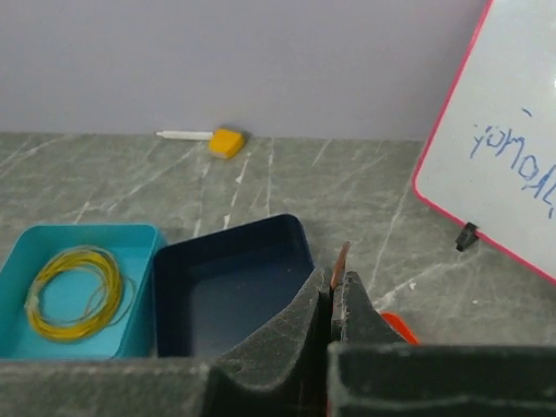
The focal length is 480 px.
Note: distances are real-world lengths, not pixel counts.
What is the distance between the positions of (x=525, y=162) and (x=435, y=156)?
0.118 meters

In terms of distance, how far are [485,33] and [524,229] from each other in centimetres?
23.4

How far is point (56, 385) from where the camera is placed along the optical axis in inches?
1.37

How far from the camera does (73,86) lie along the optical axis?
791 mm

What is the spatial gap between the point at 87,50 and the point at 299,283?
45.5cm

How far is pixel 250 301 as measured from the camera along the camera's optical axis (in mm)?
593

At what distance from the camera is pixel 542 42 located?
0.479 meters

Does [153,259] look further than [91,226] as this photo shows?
No

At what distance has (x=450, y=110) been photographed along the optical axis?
57.0cm

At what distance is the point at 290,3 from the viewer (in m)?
0.600

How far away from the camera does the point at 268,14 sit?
2.028 feet

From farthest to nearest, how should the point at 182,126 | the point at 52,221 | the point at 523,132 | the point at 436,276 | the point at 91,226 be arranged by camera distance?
the point at 182,126, the point at 52,221, the point at 91,226, the point at 436,276, the point at 523,132

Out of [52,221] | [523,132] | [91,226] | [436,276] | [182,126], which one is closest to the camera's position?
[523,132]

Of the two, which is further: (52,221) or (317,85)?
(52,221)

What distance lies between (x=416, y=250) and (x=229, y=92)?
0.362 metres

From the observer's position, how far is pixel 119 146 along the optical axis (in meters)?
0.823

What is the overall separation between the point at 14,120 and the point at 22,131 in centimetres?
2.1

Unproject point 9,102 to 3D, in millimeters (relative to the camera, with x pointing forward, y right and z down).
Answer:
(850, -429, -172)

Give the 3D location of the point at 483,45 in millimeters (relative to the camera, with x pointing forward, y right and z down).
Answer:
(528, 240, -192)

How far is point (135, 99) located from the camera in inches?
30.80

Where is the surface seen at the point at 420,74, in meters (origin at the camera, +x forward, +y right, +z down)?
(0.629, 0.194, -0.183)

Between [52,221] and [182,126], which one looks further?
[182,126]

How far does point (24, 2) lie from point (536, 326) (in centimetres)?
77.1
